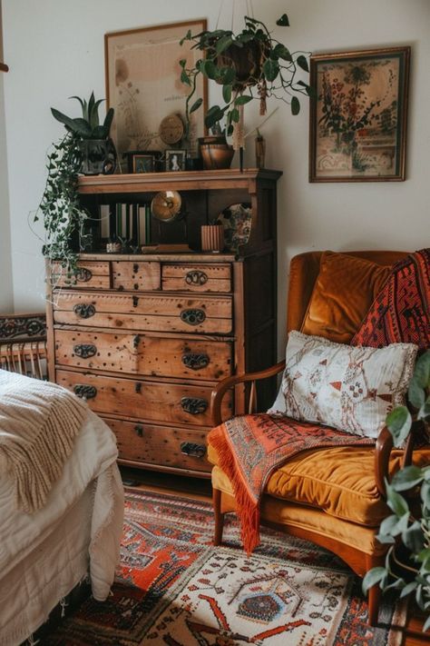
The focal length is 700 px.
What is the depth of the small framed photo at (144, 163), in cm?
345.5
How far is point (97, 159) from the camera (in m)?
3.508
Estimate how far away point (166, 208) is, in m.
3.488
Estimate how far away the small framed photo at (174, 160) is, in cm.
342.4
